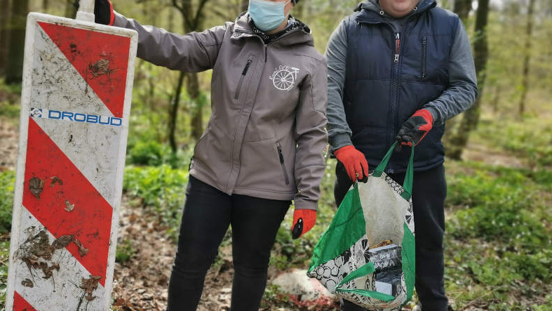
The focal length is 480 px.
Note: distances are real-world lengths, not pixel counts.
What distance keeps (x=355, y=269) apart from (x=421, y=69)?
1.14 metres

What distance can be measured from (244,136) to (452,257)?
10.5ft

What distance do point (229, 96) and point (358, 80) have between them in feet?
2.70

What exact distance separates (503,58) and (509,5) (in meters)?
5.71

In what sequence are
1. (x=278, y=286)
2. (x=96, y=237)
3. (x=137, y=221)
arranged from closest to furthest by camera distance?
(x=96, y=237) < (x=278, y=286) < (x=137, y=221)

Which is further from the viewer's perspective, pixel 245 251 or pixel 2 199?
pixel 2 199

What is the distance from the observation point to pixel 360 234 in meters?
2.68

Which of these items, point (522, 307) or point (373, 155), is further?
point (522, 307)

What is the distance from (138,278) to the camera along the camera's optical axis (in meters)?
3.64

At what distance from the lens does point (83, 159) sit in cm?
189

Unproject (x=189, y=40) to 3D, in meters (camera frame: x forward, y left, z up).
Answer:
(2.30, 0.42, 0.55)

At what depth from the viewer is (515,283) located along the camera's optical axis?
4289mm

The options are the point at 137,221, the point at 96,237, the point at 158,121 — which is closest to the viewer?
the point at 96,237

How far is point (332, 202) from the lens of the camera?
5.85 metres

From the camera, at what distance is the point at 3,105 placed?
1048 centimetres

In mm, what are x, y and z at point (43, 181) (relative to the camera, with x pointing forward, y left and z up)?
(1854, 913, -102)

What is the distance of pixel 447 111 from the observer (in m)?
2.64

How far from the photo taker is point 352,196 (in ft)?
8.71

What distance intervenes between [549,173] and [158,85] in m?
7.40

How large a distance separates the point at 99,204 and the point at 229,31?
1.07 m

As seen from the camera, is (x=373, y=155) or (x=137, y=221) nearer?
(x=373, y=155)

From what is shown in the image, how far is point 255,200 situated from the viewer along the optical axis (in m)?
2.37

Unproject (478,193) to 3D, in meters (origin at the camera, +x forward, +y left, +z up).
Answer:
(6.97, -2.83, -0.53)
